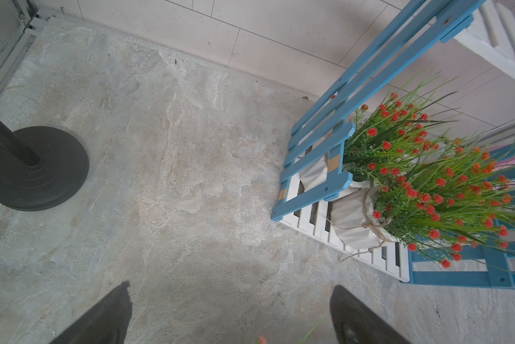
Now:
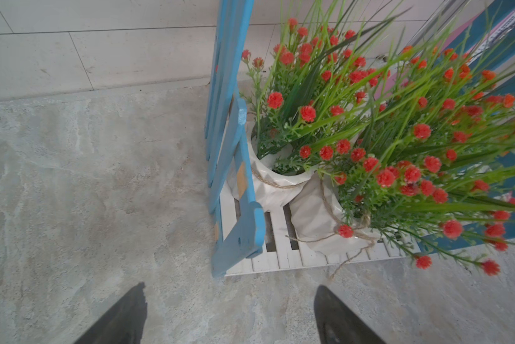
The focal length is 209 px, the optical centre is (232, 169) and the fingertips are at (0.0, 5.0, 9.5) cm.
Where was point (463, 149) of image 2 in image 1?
[459, 202]
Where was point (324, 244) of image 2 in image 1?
[348, 233]
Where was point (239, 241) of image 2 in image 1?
[326, 189]
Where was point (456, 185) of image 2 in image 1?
[446, 216]
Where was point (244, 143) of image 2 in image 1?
[342, 146]
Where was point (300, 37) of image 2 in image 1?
[396, 105]
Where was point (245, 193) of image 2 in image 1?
[336, 169]
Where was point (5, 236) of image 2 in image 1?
[168, 134]
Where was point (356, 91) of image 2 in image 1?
[414, 147]
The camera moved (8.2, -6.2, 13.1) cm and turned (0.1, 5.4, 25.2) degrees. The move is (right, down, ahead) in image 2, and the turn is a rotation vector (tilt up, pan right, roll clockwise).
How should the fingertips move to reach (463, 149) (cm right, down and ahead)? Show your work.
In image 1: (459, 202)
Lens distortion: small
With the camera's turn undone = (459, 202) rotated by (-0.1, -5.4, -25.2) degrees = (414, 113)
Shift in x = 414 - 463 = -49 px
Pixels from centre = 414 - 232 = 182 px
Depth = (focal length * move right - pixels from centre * move ahead) / shift = (209 * 8.2 - 182 * 13.1) / (-49) = (1713.8 - 2384.2) / (-49) = -670.4 / (-49) = 13.7 cm
Right of the camera = (x - centre x) * depth / focal length = (463 - 232) * 13.7 / 209 = 15.1 cm
Down from the camera = (y - centre y) * depth / focal length = (149 - 169) * 13.7 / 209 = -1.3 cm
From the fingertips = (right, down, depth) - fingertips = (15.1, -1.3, 13.7) - (0.0, 5.0, 9.5) = (15.1, -6.3, 4.2) cm
Between the fingers? no
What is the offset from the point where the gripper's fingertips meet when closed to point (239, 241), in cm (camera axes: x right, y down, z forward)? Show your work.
In image 1: (326, 189)
Lens distortion: small
With the camera's turn undone = (326, 189) rotated by (-0.1, -5.4, -25.2) degrees = (303, 152)
Shift in y = 152 - 241 = -89 px
Pixels from centre = 152 - 169 = -17 px
Depth = (focal length * move down - pixels from centre * move ahead) / shift = (209 * (-6.2) - (-17) * 13.1) / (-89) = (-1295.8 - (-222.7)) / (-89) = -1073.1 / (-89) = 12.1 cm
Right of the camera ~ 0.4 cm
Down from the camera ~ 3.8 cm
From the fingertips = (right, down, depth) - fingertips = (0.4, 3.8, 12.1) - (0.0, 5.0, 9.5) = (0.4, -1.2, 2.6) cm
Between the fingers? no
